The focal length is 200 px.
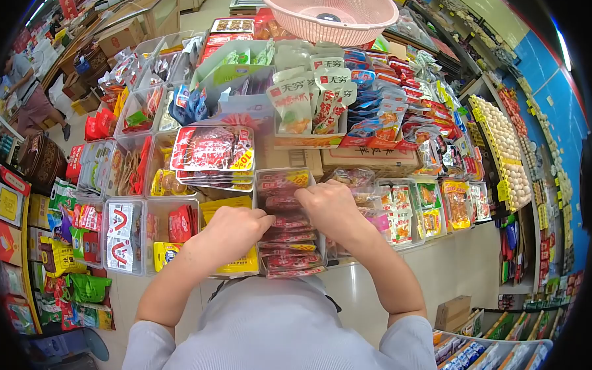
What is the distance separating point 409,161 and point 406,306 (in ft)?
1.165

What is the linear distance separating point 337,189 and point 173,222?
1.386 ft

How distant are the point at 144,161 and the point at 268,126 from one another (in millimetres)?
340

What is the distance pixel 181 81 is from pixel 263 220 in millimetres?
563

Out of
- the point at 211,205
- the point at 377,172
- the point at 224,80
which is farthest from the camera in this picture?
the point at 377,172

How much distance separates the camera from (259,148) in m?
0.418

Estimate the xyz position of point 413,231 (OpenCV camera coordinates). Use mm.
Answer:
(358, 141, 529)

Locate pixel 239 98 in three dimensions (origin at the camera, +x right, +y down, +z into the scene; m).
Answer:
(-0.092, -0.145, 0.307)

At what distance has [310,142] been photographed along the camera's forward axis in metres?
0.405

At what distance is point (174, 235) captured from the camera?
457 mm

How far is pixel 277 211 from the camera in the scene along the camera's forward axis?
435 mm

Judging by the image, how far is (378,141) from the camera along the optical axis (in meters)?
0.431

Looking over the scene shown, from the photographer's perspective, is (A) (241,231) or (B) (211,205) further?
(B) (211,205)

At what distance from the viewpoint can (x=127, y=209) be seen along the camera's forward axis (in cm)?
38.9

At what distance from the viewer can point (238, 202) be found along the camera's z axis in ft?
1.415

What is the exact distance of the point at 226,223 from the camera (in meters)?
0.266

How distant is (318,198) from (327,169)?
0.152 meters

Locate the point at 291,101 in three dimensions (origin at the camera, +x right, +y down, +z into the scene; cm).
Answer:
(-0.7, -14.0, 32.2)

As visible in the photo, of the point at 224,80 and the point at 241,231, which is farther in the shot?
the point at 224,80

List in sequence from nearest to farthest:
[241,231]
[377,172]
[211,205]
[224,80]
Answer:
[241,231], [224,80], [211,205], [377,172]

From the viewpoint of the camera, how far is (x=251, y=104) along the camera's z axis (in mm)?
323

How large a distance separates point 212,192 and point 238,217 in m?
0.249

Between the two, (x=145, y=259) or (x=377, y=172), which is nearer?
(x=145, y=259)
